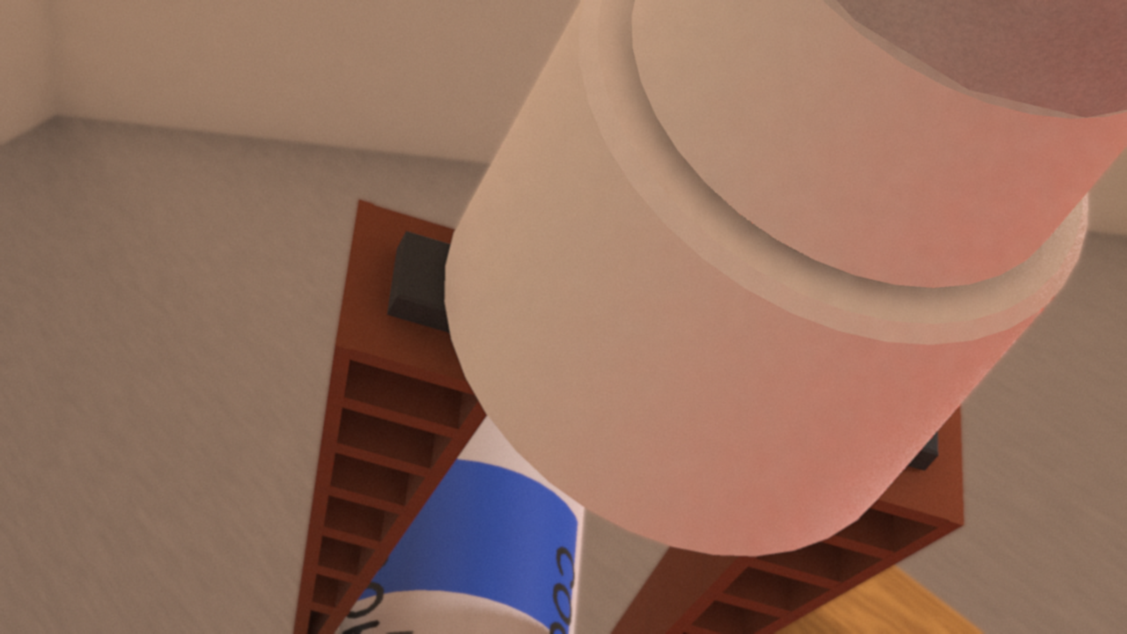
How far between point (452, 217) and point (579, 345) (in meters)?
3.620

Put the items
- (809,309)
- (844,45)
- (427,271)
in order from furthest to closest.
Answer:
(427,271) > (809,309) > (844,45)

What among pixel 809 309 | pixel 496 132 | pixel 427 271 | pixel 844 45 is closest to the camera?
pixel 844 45

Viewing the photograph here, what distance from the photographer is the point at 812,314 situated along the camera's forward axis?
1.158 feet

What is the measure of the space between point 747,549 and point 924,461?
0.048 metres

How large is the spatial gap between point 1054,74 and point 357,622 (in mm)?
228

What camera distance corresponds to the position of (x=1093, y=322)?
3.619 metres

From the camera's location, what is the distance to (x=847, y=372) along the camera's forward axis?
36.2cm

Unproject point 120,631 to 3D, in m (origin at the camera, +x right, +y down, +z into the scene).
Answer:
(-0.461, 0.327, 2.666)

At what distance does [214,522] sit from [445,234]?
2.533 meters

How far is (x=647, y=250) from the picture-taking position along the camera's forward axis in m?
0.358

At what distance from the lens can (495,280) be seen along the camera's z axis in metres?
0.391

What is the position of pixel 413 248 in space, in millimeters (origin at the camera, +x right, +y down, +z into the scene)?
(-24, -11, 417)

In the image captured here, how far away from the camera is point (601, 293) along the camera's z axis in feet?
1.210

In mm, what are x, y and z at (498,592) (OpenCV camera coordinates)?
(-13, 54, 504)

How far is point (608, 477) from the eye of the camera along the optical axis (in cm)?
39.0

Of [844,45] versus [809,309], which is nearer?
[844,45]

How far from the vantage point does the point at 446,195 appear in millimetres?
4090

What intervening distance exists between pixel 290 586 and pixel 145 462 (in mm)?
380

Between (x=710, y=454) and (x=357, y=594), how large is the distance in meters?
0.120

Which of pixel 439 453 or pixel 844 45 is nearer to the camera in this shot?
pixel 844 45

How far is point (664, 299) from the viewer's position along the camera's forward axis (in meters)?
0.361

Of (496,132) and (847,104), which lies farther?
(496,132)
